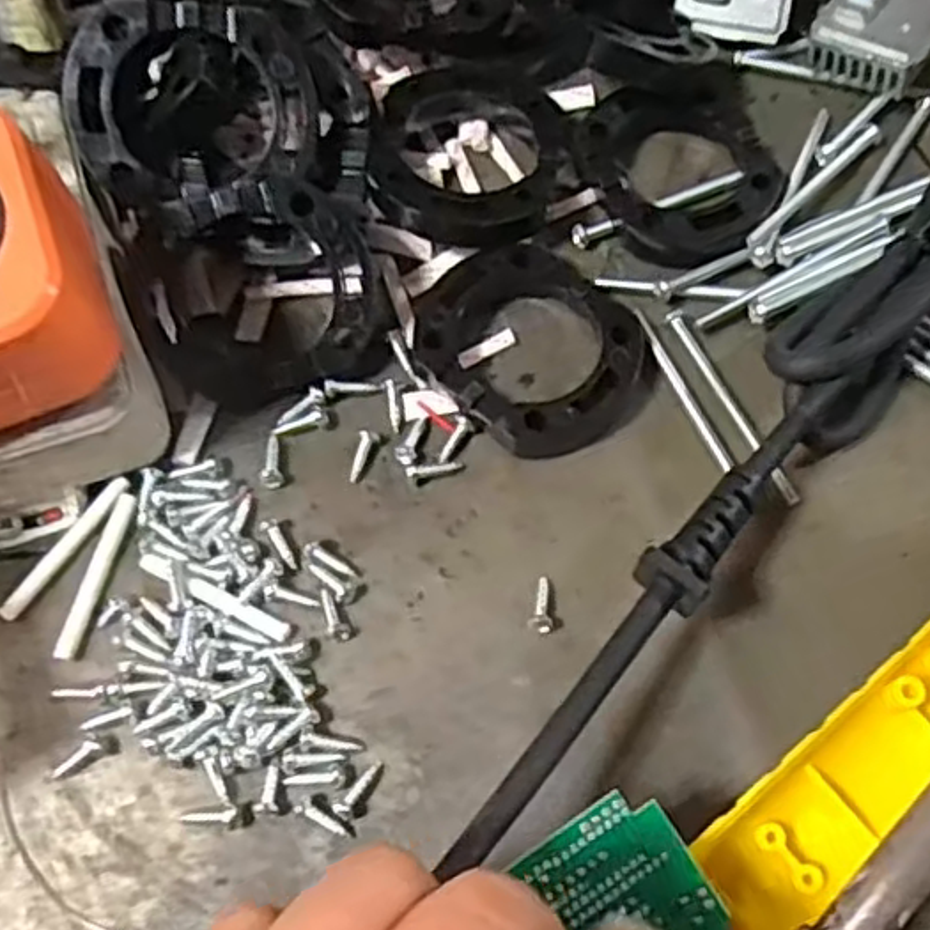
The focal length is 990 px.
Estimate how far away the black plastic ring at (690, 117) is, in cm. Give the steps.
Edge pixels: (616, 88), (736, 251)
True span: about 5.7 cm
Apparent span = sqrt((736 - 616)^2 + (251 - 88)^2) = 202 px
Distance = focal length * true span / apparent span = 990 * 5.7 / 202 = 27.9 cm
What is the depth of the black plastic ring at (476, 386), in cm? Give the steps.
Edge pixels: (457, 265), (615, 432)
True span: about 6.1 cm
Apparent span = sqrt((615 - 457)^2 + (432 - 265)^2) = 230 px
Distance = focal length * true span / apparent span = 990 * 6.1 / 230 = 26.3 cm
